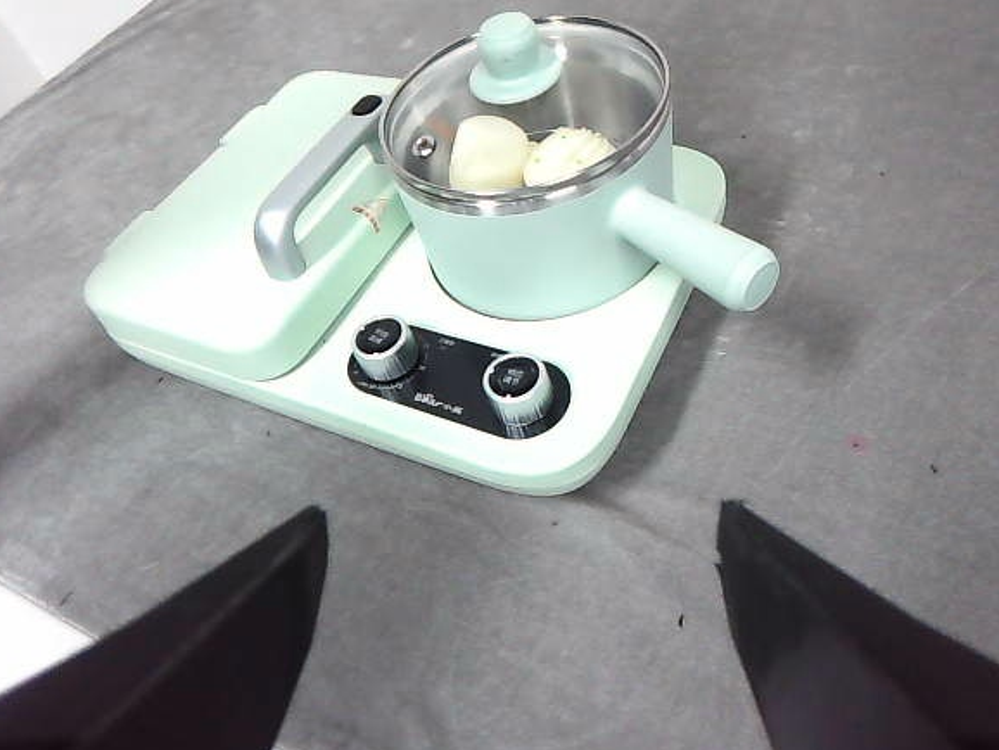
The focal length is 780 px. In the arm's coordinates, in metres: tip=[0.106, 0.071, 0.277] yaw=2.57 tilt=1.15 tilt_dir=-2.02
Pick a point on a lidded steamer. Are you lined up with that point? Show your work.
Lidded steamer: at (540, 223)
Spot straight below the gripper: below the picture
Error right in the picture ≈ -0.024 m
Error up in the picture ≈ 0.240 m
Picture right, in the arm's axes = (cos(yaw), sin(yaw)) = (cos(2.57), sin(2.57)) = (-0.841, 0.541)
Picture up, in the arm's axes = (-sin(yaw), cos(yaw)) = (-0.541, -0.841)
Move = error right · picture right + error up · picture up = -0.024 · (-0.841, 0.541) + 0.240 · (-0.541, -0.841) = (-0.110, -0.215) m
New position = tip + move = (0.106, 0.071) + (-0.110, -0.215) = (-0.004, -0.144) m
Distance to move = √((-0.110)² + (-0.215)²) = 0.242 m
Lined up (within 0.02 m)? 0.242 ≥ 0.02, so no
